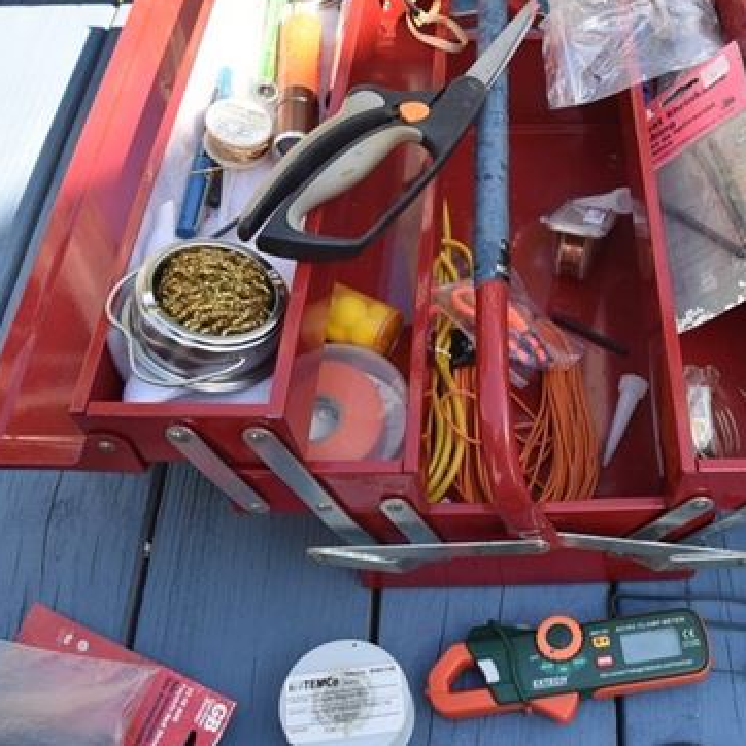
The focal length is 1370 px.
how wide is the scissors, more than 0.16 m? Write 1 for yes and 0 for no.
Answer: 0
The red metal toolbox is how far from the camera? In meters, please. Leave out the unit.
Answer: 0.881
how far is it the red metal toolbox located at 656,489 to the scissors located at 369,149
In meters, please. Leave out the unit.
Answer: 0.286
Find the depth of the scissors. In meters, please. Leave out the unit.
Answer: 0.765
